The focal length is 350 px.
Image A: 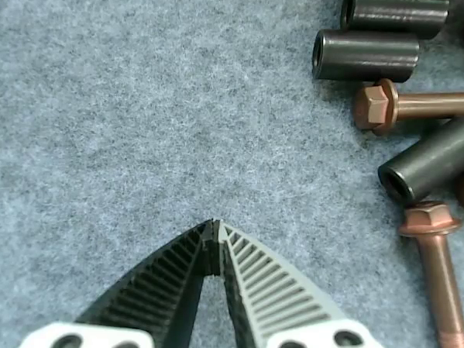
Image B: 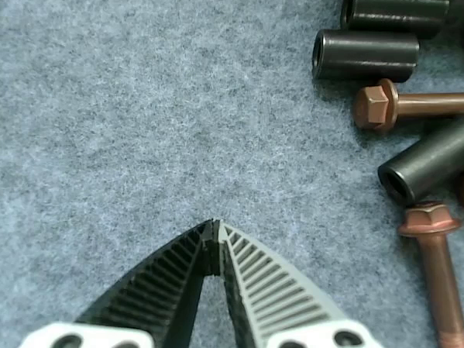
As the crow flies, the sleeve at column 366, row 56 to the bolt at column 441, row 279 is 0.080 meters.
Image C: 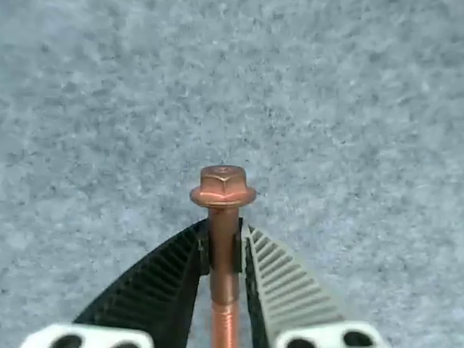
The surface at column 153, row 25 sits 0.108 meters from the camera.
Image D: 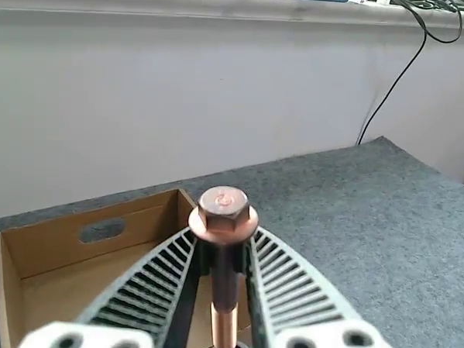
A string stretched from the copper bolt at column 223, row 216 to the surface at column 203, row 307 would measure 0.253 meters.
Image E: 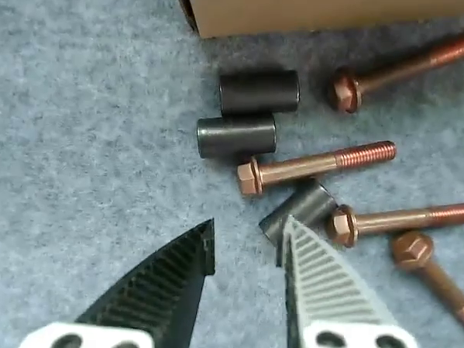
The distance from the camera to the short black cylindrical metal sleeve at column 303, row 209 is 0.151 meters.
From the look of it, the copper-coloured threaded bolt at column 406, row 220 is 0.161 meters from the camera.
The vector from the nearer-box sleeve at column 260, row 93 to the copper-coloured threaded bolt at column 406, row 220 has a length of 0.088 meters.
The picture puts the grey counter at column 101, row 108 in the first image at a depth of 0.129 meters.
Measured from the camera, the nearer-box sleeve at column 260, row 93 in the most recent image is 0.143 meters away.
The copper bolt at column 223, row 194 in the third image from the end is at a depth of 0.108 meters.
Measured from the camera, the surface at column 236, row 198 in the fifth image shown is 0.164 meters away.
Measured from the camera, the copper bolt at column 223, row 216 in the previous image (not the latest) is 0.108 meters away.
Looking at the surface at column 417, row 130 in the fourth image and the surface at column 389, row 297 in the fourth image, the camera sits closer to the surface at column 389, row 297 in the fourth image.
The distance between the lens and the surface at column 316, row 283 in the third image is 0.094 meters.
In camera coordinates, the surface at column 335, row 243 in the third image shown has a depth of 0.135 meters.
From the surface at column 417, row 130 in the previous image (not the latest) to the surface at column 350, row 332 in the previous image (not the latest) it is 0.829 meters.
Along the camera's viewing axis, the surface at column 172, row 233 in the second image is 0.127 meters out.
